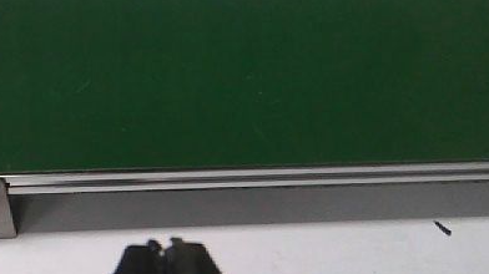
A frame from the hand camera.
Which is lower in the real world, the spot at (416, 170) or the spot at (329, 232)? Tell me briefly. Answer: The spot at (329, 232) is lower.
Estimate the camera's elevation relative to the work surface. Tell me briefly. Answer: It's 14 inches up.
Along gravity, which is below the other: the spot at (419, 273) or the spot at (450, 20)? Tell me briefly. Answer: The spot at (419, 273) is lower.
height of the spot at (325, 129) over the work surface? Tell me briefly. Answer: Its height is 3 inches.
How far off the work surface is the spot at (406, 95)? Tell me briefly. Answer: It's 3 inches up.
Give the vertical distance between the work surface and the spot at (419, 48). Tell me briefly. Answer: Its height is 3 inches.
